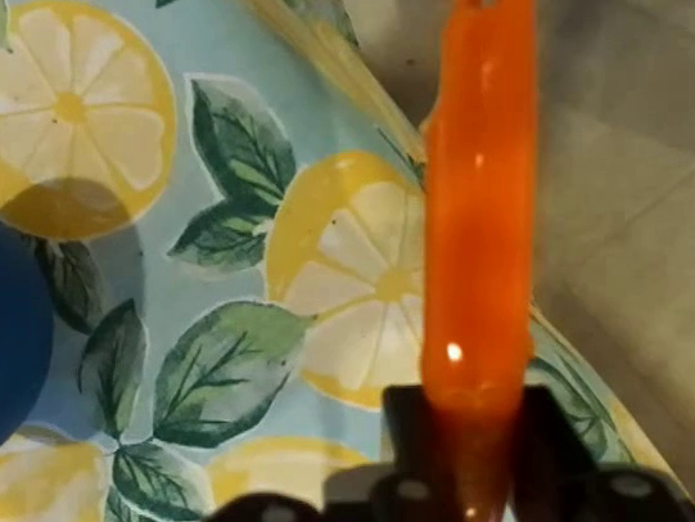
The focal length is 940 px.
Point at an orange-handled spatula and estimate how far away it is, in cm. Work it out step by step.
Location: (482, 201)
Endpoints: (424, 218), (533, 219)
Size in pixels = √((533 - 424)² + (219 - 218)²) = 109 px
Real size ≈ 1.7 cm
Depth = focal length × real size / size in pixels = 940 × 1.7 / 109 = 14.7 cm
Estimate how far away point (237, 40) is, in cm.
28.7
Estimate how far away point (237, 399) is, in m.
0.298
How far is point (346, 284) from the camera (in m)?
0.284
